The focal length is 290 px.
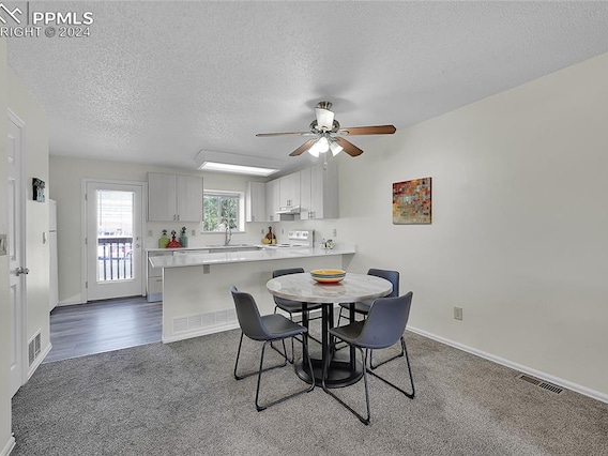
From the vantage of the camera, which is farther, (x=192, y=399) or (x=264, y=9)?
(x=192, y=399)

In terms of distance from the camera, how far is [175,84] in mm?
2380

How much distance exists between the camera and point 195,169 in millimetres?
5697

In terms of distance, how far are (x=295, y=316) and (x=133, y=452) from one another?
2.59 metres

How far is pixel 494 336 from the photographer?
2.71 meters

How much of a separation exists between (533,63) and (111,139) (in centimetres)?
456

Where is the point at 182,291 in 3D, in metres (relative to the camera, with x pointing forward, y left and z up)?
(3.30, 1.38, -0.72)

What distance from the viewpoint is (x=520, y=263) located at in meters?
2.54

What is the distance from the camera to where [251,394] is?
2161mm

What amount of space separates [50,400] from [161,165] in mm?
4131

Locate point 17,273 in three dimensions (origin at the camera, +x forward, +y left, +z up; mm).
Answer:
(2222, 2202, -349)

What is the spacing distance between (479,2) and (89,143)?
15.1 ft

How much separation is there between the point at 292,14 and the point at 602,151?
2315 millimetres

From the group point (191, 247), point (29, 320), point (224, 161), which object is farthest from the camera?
point (191, 247)

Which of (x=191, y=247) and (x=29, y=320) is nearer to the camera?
(x=29, y=320)

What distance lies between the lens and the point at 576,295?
7.29 feet

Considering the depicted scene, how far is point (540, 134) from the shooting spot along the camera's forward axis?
7.89 feet

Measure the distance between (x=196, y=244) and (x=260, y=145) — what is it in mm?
2785

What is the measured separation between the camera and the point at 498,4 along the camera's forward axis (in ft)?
5.20

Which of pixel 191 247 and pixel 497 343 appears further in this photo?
pixel 191 247

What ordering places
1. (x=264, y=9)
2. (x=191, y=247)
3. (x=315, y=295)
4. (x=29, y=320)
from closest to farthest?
(x=264, y=9) → (x=315, y=295) → (x=29, y=320) → (x=191, y=247)

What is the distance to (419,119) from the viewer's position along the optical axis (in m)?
3.23

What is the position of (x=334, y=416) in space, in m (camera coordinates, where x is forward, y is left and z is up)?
(1.90, -0.20, -1.23)
